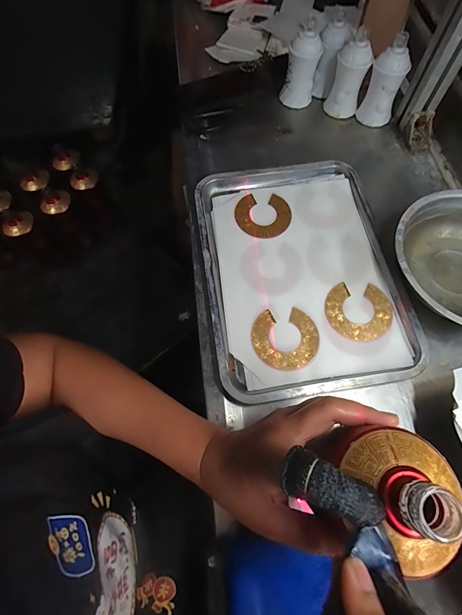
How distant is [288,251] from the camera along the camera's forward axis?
0.438 metres

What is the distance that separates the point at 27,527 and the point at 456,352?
47.0 cm

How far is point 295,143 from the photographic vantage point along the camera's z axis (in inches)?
21.24

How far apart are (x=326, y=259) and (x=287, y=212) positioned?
0.319 ft

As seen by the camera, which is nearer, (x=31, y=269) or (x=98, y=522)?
(x=98, y=522)

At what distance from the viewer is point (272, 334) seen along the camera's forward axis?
388mm

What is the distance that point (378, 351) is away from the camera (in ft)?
1.231

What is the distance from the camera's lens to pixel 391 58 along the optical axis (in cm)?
46.8

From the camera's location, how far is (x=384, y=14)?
0.485m

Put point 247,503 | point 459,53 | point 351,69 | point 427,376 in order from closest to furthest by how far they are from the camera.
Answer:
1. point 247,503
2. point 427,376
3. point 459,53
4. point 351,69

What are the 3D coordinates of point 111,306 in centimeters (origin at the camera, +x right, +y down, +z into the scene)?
(-33.9, -0.4, 86.0)

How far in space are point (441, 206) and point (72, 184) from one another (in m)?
0.811

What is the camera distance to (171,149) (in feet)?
3.775

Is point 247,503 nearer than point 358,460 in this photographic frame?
No

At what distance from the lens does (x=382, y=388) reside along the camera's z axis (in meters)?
0.363

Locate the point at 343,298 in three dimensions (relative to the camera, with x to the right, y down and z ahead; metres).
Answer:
(0.151, -0.013, 0.408)

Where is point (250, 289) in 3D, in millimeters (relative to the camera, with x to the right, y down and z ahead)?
(26, -24, 410)

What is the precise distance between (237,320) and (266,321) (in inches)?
1.52

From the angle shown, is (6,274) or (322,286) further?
(6,274)

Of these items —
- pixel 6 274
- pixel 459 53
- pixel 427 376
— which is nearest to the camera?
pixel 427 376

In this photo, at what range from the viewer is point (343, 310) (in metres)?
0.400

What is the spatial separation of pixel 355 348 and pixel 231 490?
236 mm

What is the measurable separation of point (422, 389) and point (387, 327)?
8.8 centimetres
